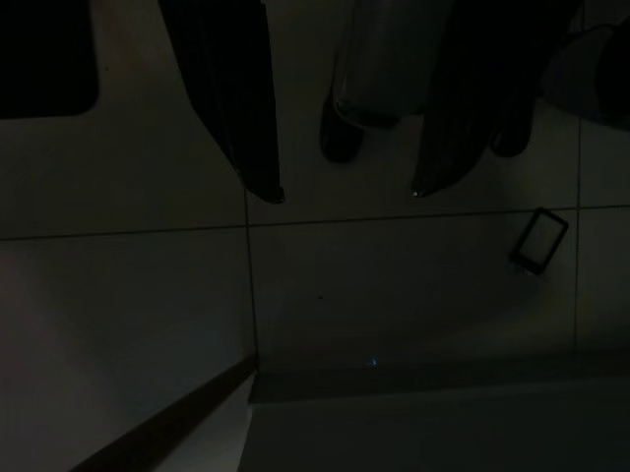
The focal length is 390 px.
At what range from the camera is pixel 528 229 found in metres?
0.69

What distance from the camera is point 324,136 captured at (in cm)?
64.9

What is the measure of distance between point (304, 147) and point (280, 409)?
0.43m

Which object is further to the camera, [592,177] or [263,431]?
[592,177]

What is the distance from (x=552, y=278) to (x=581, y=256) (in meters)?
0.07

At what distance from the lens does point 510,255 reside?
2.284 ft

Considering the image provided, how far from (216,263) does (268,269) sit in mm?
94

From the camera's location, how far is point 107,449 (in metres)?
0.35

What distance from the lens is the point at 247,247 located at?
0.69m

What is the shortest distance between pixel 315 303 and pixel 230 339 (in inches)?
6.66

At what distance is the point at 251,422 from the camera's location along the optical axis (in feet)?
1.93

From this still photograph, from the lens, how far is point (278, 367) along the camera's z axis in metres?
0.72

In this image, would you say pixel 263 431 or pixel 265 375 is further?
pixel 265 375

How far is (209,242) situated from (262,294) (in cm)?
13.3

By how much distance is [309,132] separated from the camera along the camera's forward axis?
26.17 inches

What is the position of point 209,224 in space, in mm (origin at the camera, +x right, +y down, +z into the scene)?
(-189, -32, 686)

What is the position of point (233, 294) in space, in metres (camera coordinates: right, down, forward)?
(-0.149, 0.094, 0.701)

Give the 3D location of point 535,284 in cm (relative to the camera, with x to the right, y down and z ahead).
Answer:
(39.9, 7.7, 70.4)

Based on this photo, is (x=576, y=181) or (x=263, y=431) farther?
(x=576, y=181)

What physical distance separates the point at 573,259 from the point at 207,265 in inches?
26.02

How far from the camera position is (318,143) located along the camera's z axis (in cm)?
66.7
